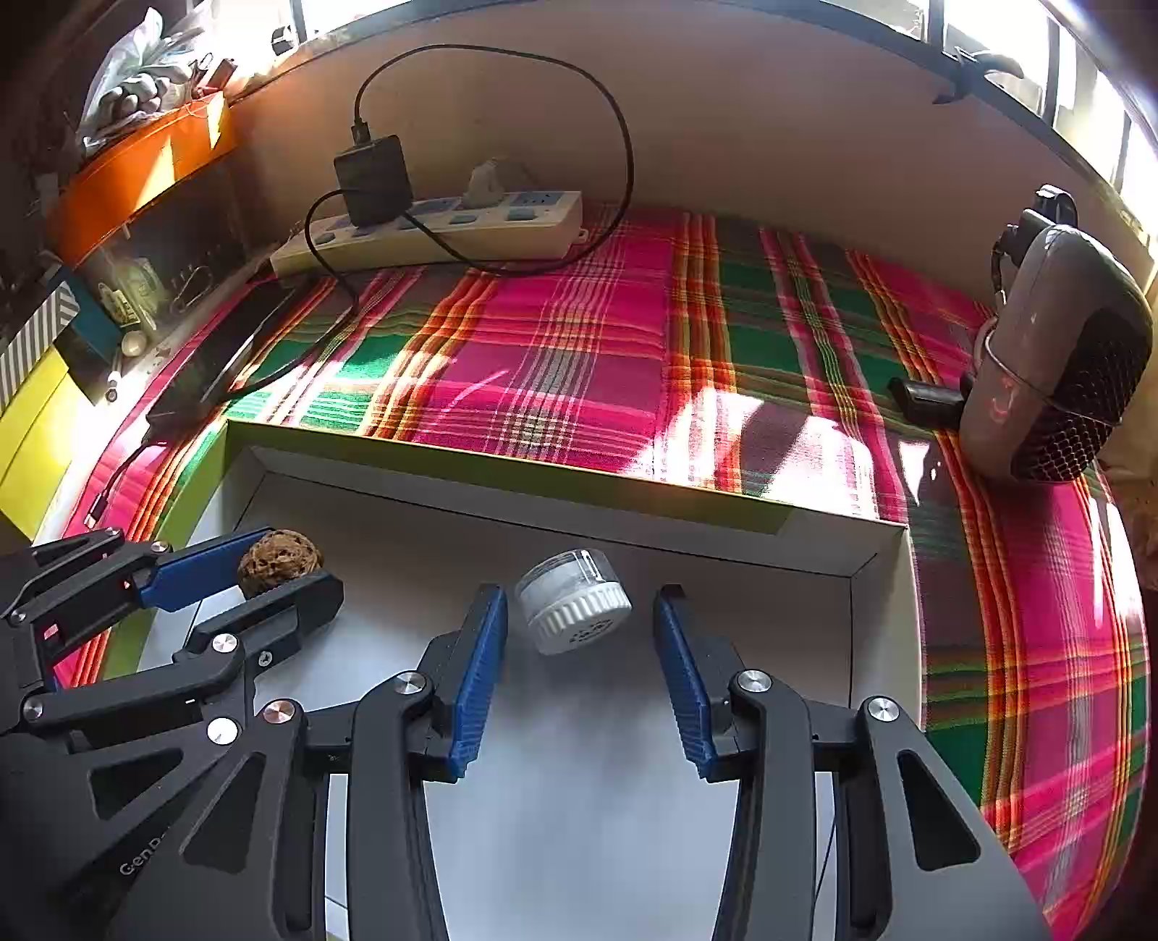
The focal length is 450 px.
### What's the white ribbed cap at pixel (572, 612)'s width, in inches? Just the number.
1.0

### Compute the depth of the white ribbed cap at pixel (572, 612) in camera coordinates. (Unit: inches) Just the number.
4.0

